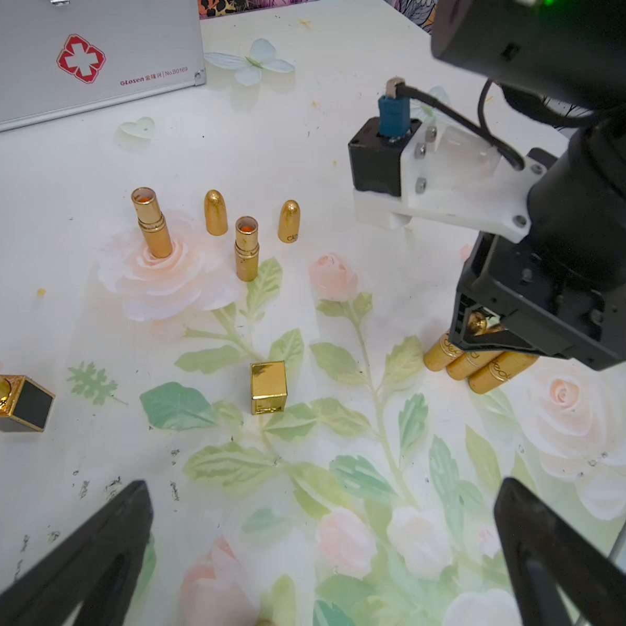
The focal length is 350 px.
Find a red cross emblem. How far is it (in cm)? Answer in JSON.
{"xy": [83, 59], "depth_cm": 33.7}
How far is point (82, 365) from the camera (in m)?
0.250
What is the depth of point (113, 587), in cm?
8.1
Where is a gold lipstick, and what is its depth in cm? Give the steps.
Position in the image: (145, 199)
Edges: (141, 187), (161, 257)
Span in the image = sqrt((161 - 141)^2 + (257 - 187)^2) = 73 px
Actual span: about 5.7 cm
Depth = focal length * actual span / span in the image = 350 * 5.7 / 73 = 27.3 cm
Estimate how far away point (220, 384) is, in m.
0.260
